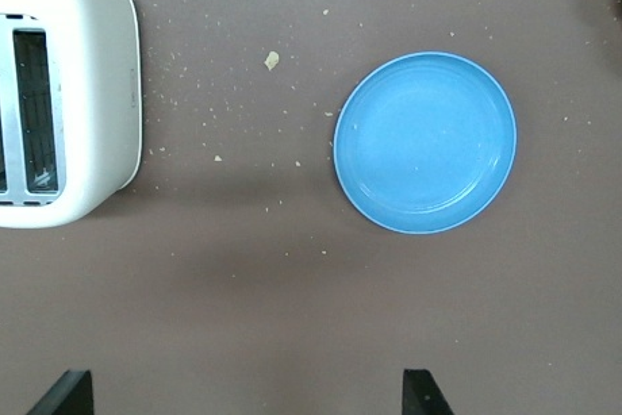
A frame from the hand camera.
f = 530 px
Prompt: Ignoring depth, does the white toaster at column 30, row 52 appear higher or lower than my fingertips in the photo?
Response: In the photo, the white toaster at column 30, row 52 appears higher than the fingertips.

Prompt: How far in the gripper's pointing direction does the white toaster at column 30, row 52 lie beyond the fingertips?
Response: It's 270 millimeters.

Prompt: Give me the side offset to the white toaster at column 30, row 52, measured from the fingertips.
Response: From here, 194 millimeters left.

